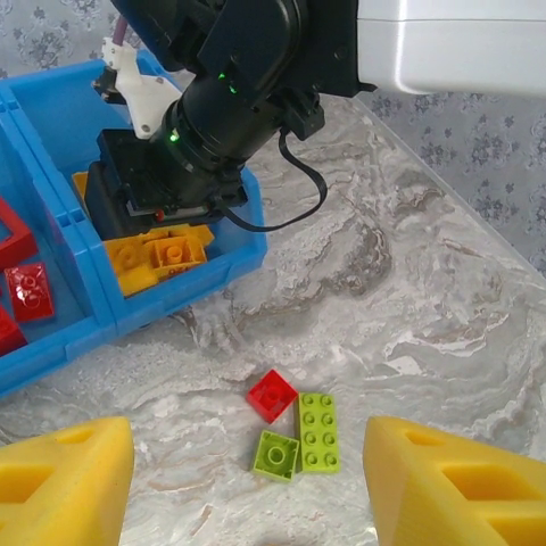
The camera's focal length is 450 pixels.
Which half of the photo could you skip when looking for the blue bin located at <13, 137>, left or right? -> right
Gripper yanks the green brick located at <316, 420> sideways, camera view: which way does it go, right or left? -> left
